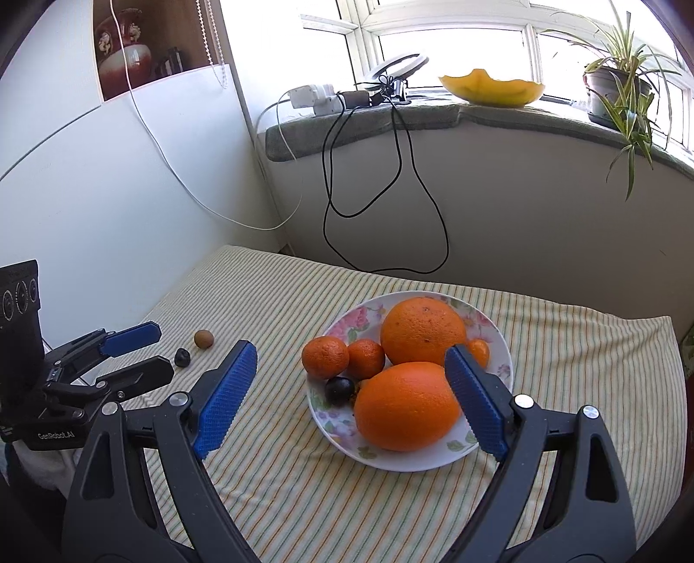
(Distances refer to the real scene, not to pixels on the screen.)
Question: how far away is point (531, 172) from point (126, 191)
Tell me briefly.
Answer: Approximately 0.668 metres.

Question: Find the depth of point (547, 251). Tell me briefly.
Answer: About 0.379 metres.

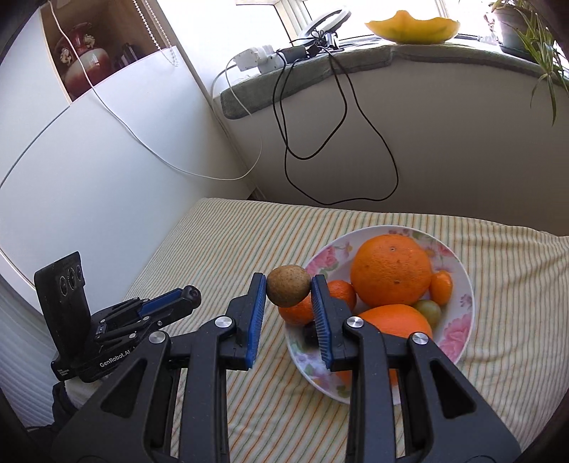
Question: how far away is point (150, 114) from point (262, 141)
Tell me briefly.
Answer: Approximately 0.285 metres.

Question: Find the depth of point (400, 168). Tell me briefly.
Answer: About 0.398 metres.

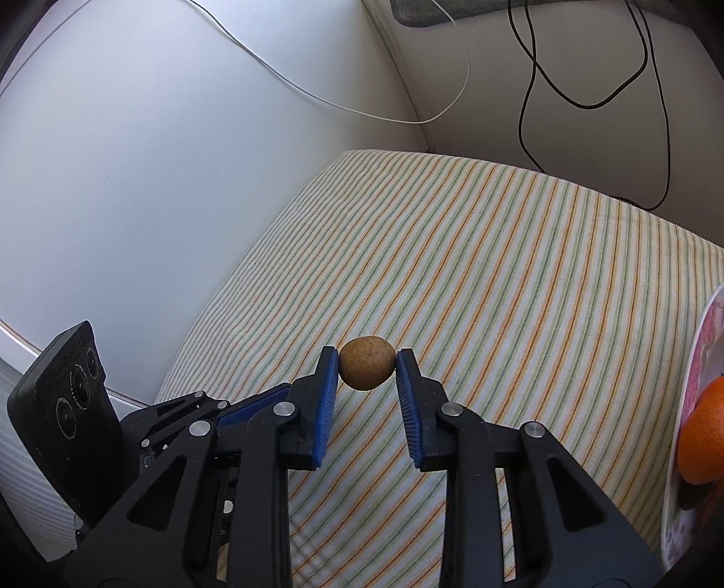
Question: how far away is point (373, 371) from point (196, 294)
Tell me briefly.
Answer: Approximately 0.251 metres.

Question: Find the depth of point (416, 354). Tell me briefly.
Answer: About 0.155 metres.

